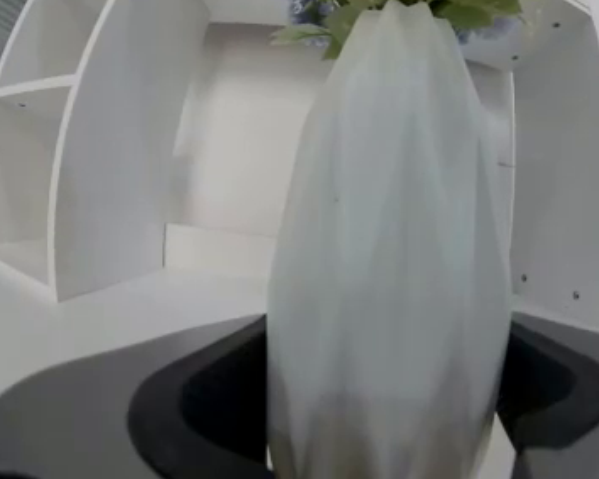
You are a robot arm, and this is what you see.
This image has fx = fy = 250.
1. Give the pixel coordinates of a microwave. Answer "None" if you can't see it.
None
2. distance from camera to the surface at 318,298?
79 mm
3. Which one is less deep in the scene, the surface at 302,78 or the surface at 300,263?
the surface at 300,263
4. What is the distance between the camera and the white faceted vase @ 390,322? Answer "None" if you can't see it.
71 mm
